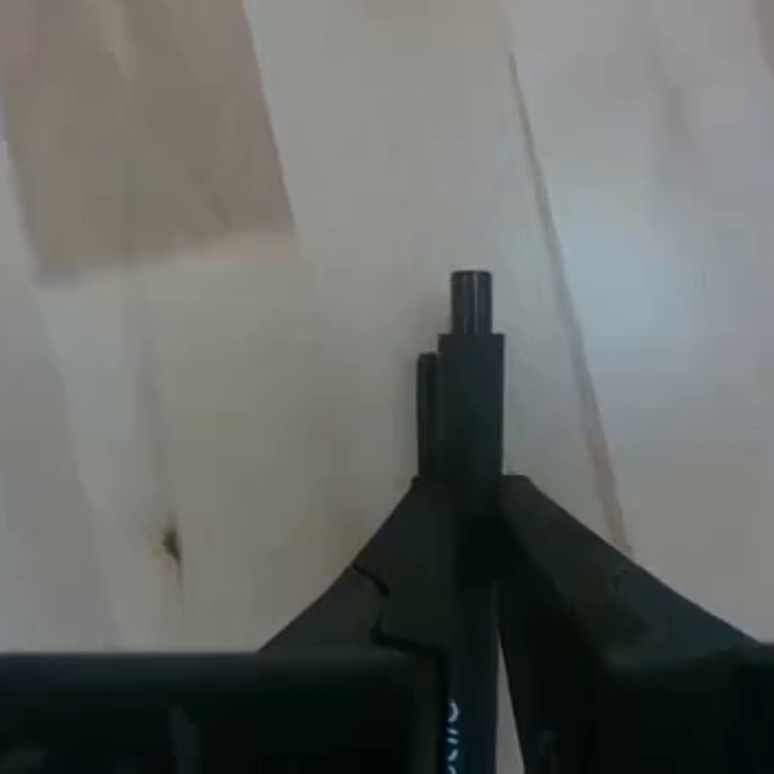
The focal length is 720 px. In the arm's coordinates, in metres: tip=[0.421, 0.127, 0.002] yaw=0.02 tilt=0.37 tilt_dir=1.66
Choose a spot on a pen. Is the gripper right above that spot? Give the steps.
Pen: at (473, 313)
Where the gripper would land: (457, 491)
Offset right in the image ≈ 0.002 m
Offset up in the image ≈ 0.030 m
Image right, in the arm's axes = (cos(yaw), sin(yaw)) = (cos(0.02), sin(0.02)) = (1.000, 0.020)
Image up, in the arm's axes = (-sin(yaw), cos(yaw)) = (-0.020, 1.000)
Move = offset right × image right + offset up × image up = 0.002 × (1.000, 0.020) + 0.030 × (-0.020, 1.000) = (0.001, 0.030) m
Target = tip + move = (0.421, 0.127) + (0.001, 0.030) = (0.422, 0.157) m
Length of the move = √(0.001² + 0.030²) = 0.030 m
Lined up (within 0.02 m)? 0.030 ≥ 0.02, so no
